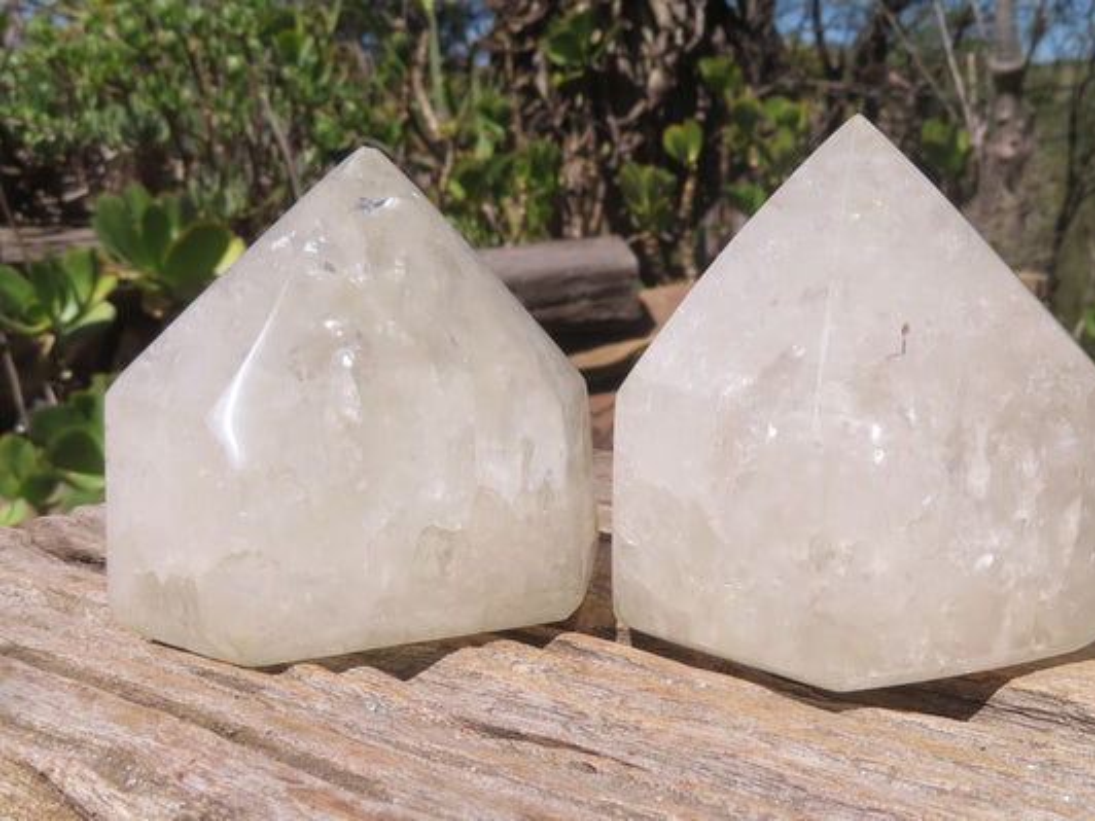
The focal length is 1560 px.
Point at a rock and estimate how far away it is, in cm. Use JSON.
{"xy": [869, 447], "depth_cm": 33.6}
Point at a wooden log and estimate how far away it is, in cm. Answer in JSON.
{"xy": [573, 284], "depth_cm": 65.5}
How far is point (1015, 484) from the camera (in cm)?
33.9
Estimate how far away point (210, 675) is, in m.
0.357
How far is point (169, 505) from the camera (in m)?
0.350
